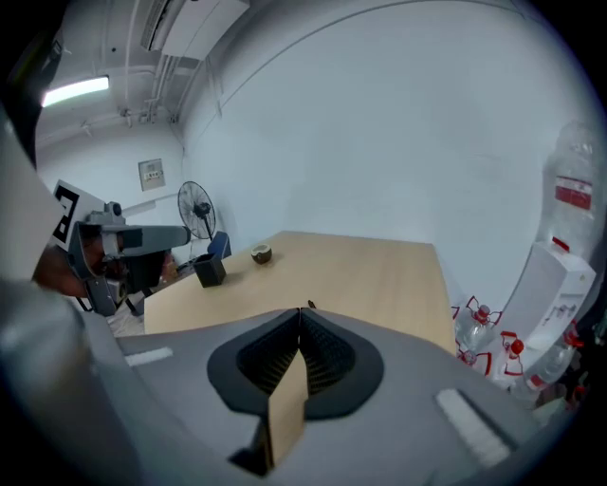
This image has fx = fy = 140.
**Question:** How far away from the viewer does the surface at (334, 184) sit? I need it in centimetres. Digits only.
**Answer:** 80.1

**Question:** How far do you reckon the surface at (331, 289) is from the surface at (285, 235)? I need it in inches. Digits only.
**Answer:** 26.3

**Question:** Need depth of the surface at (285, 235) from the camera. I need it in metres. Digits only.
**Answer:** 1.059

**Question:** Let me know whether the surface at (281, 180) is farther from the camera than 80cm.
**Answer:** Yes.

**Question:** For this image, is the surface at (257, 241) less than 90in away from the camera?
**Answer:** Yes.

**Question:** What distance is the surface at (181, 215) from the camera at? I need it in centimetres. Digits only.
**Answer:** 156.4

